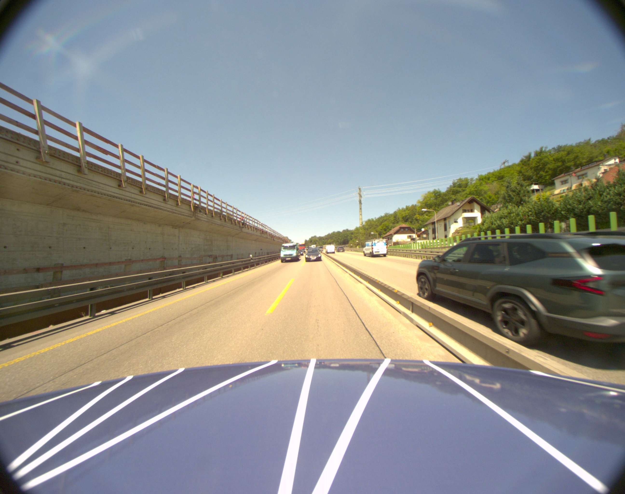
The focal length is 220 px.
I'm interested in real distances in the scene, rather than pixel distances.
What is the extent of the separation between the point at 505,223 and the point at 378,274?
17.7 metres

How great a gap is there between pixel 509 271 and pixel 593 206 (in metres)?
19.1

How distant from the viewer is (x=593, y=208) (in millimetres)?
14347

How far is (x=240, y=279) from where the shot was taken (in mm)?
13284

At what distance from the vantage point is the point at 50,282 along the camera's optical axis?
649 centimetres

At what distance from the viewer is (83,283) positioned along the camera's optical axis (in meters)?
7.23

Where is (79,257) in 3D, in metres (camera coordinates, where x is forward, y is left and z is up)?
(8.54, 9.11, -0.29)

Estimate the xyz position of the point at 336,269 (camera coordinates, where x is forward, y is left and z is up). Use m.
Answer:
(16.17, -1.70, -1.47)

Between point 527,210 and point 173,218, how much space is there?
28.3 meters

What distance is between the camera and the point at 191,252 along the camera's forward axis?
53.7 ft

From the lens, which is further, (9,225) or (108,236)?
(108,236)

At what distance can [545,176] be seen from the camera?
73.4 meters

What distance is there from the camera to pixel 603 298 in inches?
89.6

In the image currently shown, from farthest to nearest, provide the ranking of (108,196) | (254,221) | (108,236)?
(254,221) → (108,236) → (108,196)

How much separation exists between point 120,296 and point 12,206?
14.8ft

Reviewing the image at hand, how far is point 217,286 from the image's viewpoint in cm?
1074

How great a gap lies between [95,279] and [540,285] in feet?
44.8

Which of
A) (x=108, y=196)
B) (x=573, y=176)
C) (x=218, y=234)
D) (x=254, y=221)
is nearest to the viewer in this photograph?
(x=108, y=196)

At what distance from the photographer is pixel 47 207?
24.4 feet

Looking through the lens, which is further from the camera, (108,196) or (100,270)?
(108,196)

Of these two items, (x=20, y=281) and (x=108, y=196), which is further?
(x=108, y=196)

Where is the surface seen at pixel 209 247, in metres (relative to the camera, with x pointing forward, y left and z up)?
(19.13, 9.11, 0.17)

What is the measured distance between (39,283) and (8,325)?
193 inches
